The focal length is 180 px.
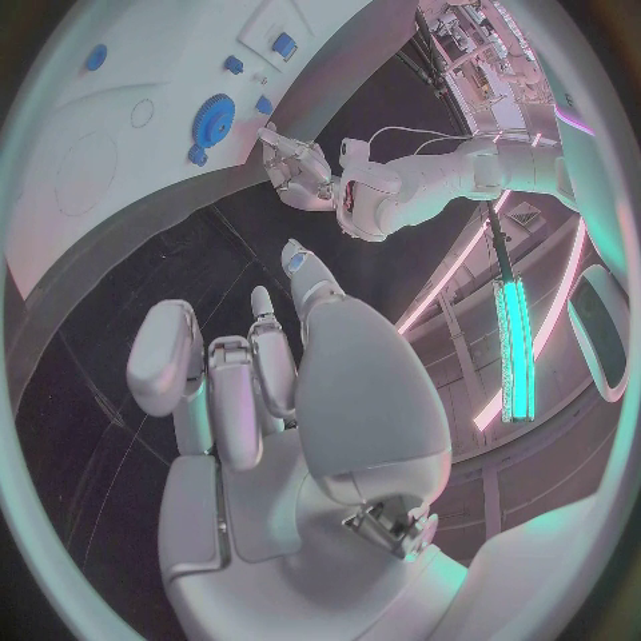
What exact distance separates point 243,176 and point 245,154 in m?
0.080

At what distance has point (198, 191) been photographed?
24.9 centimetres

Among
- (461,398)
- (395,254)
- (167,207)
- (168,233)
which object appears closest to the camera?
(167,207)

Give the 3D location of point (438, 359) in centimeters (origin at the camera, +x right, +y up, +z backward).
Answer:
(189.6, -48.7, -235.3)

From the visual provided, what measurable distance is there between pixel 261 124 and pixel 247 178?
0.151 meters

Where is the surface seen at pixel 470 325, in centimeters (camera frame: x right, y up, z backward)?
(241.7, -6.2, -217.7)

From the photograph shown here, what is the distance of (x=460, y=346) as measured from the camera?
196.0cm

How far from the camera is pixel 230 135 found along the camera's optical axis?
20.9 cm

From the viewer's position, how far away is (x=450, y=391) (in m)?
2.165

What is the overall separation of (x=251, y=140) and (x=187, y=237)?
17.88 inches

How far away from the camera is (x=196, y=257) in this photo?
0.599 meters

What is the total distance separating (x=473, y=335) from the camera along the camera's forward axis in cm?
207.7

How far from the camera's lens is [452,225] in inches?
42.92

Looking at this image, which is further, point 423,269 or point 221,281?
point 423,269

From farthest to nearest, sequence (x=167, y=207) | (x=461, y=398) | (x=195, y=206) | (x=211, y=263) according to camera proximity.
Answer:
(x=461, y=398)
(x=211, y=263)
(x=195, y=206)
(x=167, y=207)

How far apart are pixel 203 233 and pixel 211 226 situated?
43 mm

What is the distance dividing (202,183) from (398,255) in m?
1.215

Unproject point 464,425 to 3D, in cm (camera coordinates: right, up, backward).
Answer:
(202.1, -114.0, -178.3)

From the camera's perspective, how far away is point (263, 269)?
2.672ft

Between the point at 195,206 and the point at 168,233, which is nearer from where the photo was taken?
the point at 195,206

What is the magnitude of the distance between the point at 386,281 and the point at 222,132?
1241mm

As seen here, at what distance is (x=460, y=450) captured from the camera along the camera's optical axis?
166.1cm

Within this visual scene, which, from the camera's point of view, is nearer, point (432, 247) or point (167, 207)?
point (167, 207)
